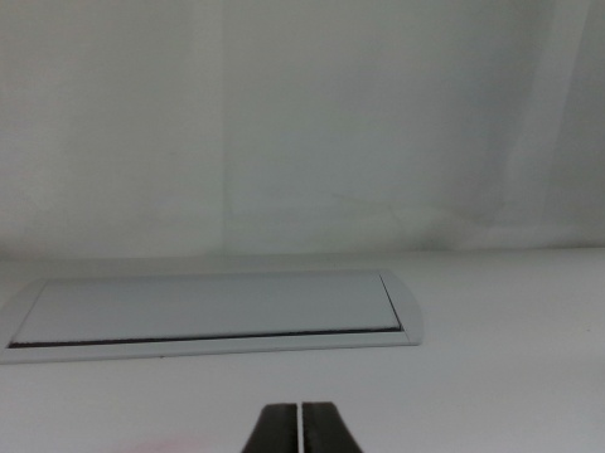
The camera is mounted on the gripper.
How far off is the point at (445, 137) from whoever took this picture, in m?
0.551

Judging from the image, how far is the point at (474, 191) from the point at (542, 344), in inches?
7.2

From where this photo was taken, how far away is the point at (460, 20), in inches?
19.8

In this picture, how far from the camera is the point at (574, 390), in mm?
406

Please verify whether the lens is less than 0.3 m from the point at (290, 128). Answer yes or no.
no

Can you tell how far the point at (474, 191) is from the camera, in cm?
58.1

